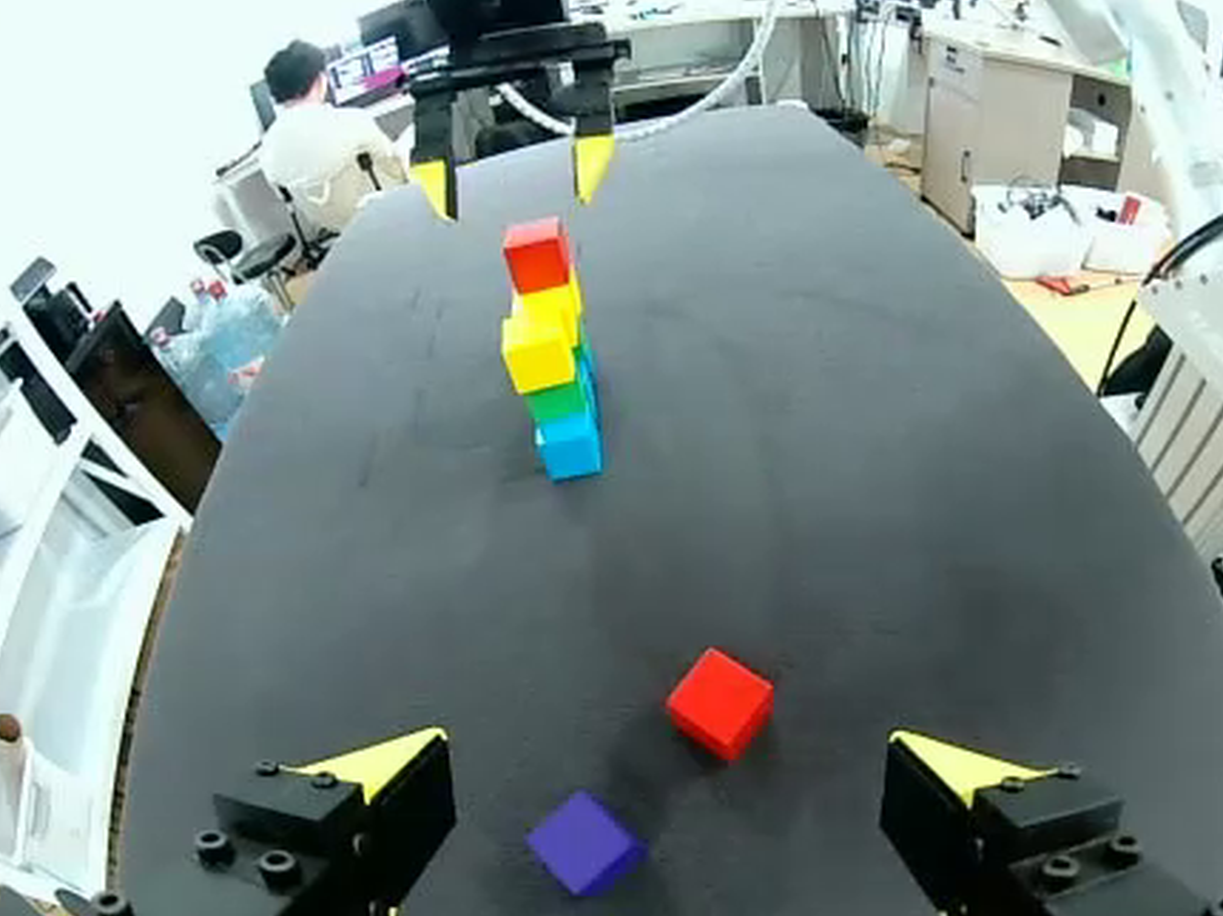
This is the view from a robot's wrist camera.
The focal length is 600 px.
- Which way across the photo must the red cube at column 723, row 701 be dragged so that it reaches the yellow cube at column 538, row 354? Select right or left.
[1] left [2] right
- 1
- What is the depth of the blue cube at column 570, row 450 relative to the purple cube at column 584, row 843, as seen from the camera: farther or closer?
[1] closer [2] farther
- 2
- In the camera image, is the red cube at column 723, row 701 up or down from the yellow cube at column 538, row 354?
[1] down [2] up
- 1
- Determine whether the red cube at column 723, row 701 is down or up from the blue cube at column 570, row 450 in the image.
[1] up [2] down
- 2
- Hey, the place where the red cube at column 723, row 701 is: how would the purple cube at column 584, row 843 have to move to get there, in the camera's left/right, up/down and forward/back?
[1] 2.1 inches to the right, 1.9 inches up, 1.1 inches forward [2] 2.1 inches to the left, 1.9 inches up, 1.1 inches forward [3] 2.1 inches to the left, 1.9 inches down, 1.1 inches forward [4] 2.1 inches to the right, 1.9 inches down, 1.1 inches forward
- 1
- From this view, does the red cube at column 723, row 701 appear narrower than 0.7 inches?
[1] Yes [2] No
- 2
